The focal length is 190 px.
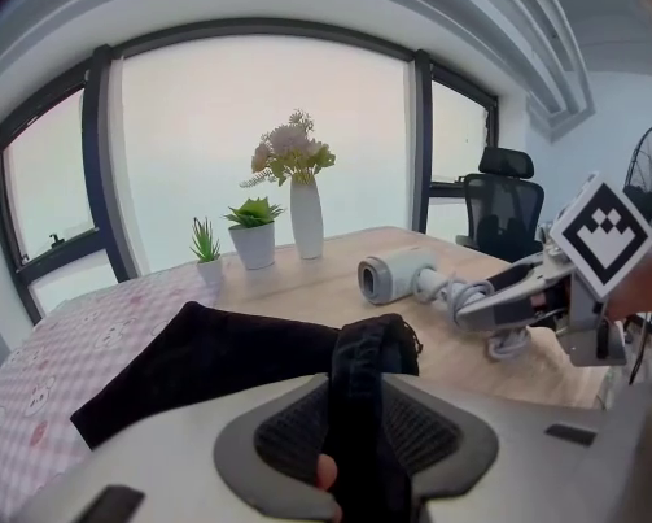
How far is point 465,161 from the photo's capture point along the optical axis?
1.236m

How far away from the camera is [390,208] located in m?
1.196

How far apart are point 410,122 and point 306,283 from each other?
1242 mm

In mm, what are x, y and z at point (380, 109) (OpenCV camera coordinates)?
(287, -895, 969)

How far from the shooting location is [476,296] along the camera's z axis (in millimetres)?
169

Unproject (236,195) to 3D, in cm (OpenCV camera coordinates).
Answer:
(-43.4, -32.0, 90.9)

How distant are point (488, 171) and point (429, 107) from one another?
53.9cm

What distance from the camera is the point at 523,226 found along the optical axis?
0.834 meters

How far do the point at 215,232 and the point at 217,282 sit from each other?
2.078ft

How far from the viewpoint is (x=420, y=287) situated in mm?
251

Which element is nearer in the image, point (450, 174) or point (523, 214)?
point (523, 214)

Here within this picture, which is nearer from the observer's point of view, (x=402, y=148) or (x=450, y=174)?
(x=402, y=148)

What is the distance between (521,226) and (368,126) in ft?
3.592

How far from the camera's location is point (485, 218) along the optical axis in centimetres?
94.0

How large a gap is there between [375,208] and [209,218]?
0.912 meters

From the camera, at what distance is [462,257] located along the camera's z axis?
1.383 ft

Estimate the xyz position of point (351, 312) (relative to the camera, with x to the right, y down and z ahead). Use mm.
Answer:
(36, 72, 271)

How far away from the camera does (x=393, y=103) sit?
0.971 metres

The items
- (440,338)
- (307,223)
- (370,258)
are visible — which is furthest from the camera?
(307,223)

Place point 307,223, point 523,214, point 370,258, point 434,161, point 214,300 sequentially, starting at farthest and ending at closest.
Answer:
point 434,161 > point 523,214 > point 307,223 > point 214,300 > point 370,258

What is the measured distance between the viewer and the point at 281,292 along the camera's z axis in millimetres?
344

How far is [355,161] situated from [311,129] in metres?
0.718

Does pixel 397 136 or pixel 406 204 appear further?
pixel 406 204
